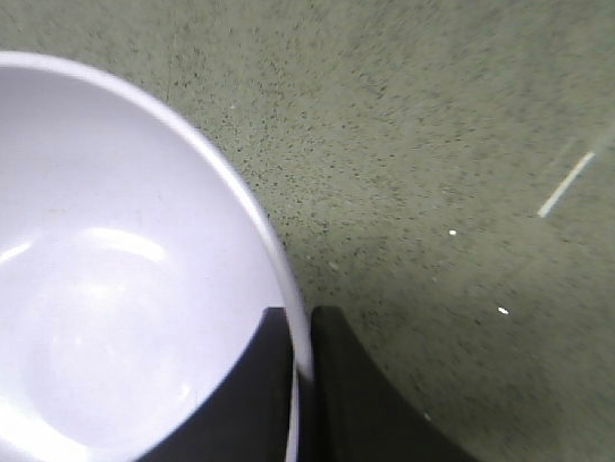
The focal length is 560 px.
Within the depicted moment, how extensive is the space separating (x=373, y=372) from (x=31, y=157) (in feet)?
0.37

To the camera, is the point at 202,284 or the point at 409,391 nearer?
the point at 202,284

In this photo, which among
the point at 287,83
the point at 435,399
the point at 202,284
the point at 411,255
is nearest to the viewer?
the point at 202,284

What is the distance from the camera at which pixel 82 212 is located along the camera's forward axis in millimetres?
165

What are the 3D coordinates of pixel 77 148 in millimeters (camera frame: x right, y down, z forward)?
(-62, -22, 151)

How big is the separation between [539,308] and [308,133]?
7.87 inches

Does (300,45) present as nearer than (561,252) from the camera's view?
No

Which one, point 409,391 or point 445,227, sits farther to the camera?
point 445,227

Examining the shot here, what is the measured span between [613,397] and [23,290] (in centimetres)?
33.4

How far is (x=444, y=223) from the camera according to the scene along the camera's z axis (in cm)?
39.3

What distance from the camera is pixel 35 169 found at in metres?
0.16

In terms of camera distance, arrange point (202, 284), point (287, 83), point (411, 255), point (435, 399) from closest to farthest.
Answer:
point (202, 284), point (435, 399), point (411, 255), point (287, 83)

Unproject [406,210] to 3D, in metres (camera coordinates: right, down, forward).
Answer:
(0.070, -0.014, 0.396)

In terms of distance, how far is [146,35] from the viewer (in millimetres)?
451

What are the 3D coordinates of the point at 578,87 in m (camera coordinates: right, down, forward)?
(0.212, -0.113, 0.443)

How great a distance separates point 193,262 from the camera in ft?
0.52

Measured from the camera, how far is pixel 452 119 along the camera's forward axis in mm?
428

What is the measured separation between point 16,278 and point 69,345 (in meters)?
0.03

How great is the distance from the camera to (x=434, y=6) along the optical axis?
0.47 metres

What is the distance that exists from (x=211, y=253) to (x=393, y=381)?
22.7 cm

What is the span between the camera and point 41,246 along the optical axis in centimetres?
16.8

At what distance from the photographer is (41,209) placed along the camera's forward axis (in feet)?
0.54

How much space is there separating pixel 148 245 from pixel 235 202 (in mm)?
42
